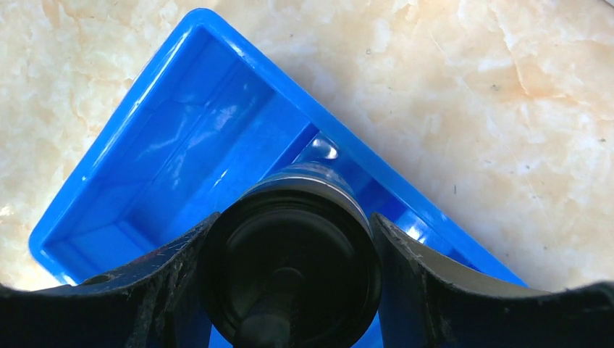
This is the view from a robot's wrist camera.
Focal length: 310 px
Could you check if the tray at column 145, row 123 is closer to the camera than 0.09 meters?
no
Could you check if the surface at column 335, row 85 is closer to the camera than 0.5 meters?
yes
Could you check if the surface at column 419, row 69 is closer to the camera than 0.1 meters?
no
Could you check if the surface at column 41, row 259 is closer to the camera than 0.12 meters?
no
